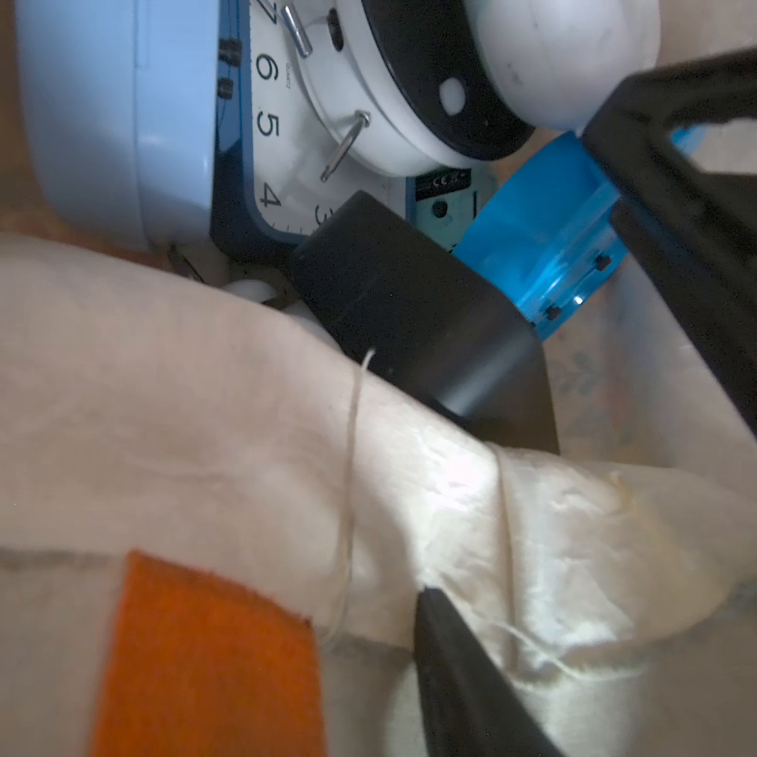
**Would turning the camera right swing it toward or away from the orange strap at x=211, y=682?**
away from

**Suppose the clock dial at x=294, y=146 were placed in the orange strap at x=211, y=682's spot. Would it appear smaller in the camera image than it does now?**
no

